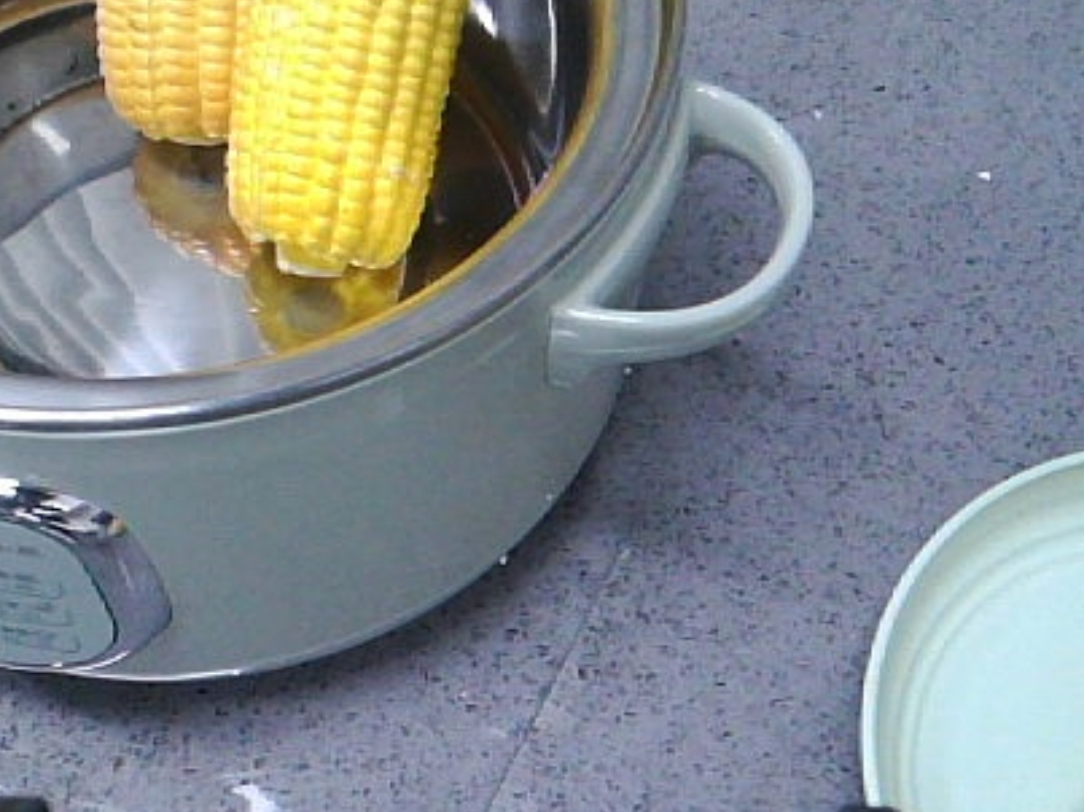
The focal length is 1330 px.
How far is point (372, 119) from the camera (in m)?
0.309
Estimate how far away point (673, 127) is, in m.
0.278
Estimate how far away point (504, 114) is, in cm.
35.8
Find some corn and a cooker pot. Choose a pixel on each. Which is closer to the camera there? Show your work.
Corn: pixel (345, 63), depth ≈ 30.5 cm
Cooker pot: pixel (9, 426), depth ≈ 23.6 cm
Compare the depths: 23.6 < 30.5
Answer: cooker pot
